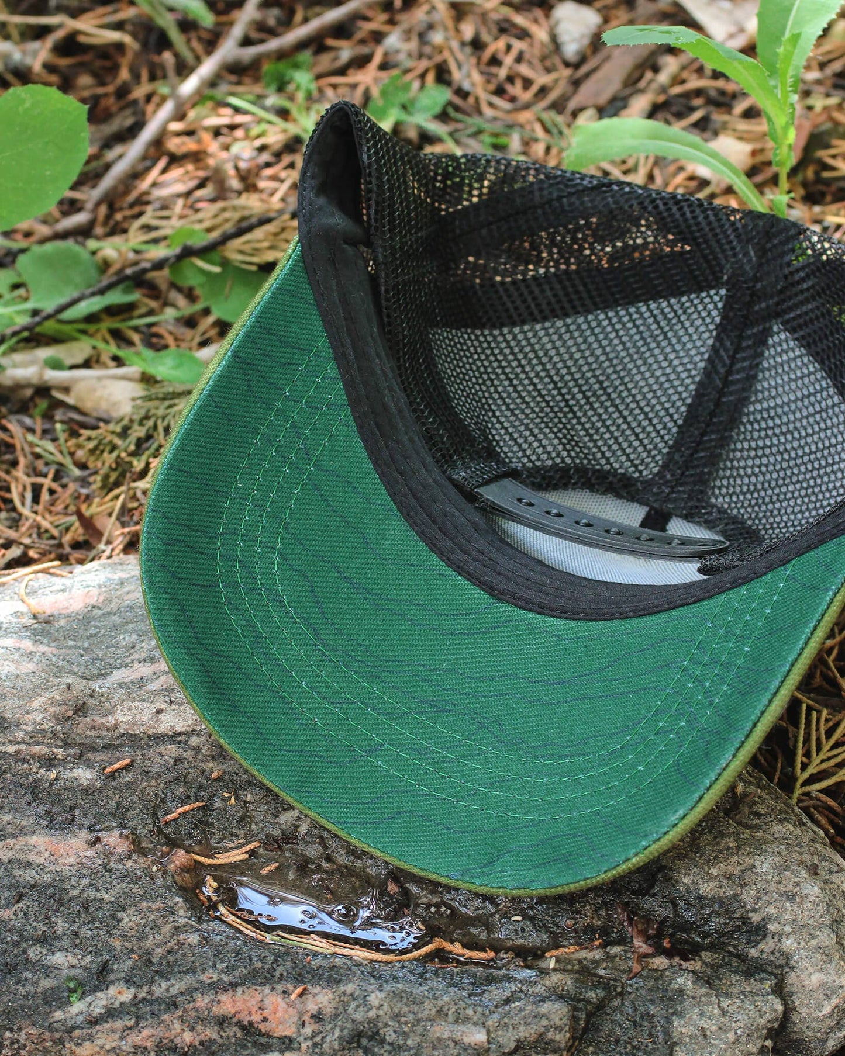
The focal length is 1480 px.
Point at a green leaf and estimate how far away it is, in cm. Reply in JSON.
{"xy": [653, 142], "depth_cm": 57.0}
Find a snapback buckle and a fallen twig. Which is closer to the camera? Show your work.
Snapback buckle: pixel (592, 526), depth ≈ 48.9 cm
Fallen twig: pixel (354, 949), depth ≈ 40.9 cm
Comparison: 40.9 < 48.9
Closer to the camera: fallen twig
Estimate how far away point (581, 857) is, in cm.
39.6
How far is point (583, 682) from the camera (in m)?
0.413
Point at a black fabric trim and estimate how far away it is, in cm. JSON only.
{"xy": [727, 367], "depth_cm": 50.4}
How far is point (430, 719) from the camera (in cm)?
41.8
